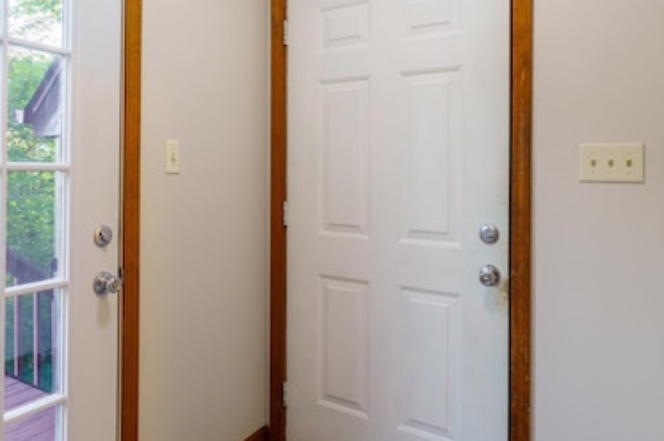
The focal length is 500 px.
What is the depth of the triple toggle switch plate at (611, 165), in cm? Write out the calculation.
Edge pixels: (579, 162), (644, 162)
True size ~ 19.3 cm
Apparent size = 644 - 579 = 65 px
Distance = focal length * true size / apparent size = 500 * 19.3 / 65 = 148.5 cm
